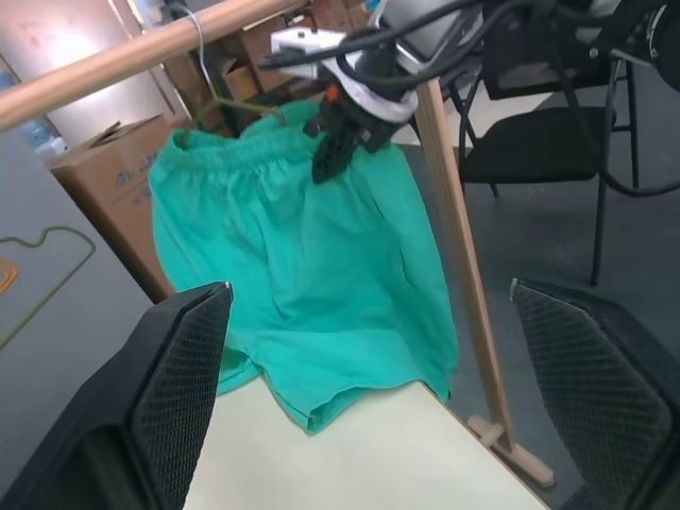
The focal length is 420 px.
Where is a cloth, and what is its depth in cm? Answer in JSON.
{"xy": [332, 265], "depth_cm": 41.1}
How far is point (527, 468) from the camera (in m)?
0.973
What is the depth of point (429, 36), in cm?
27.3
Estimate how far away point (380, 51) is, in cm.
28.3
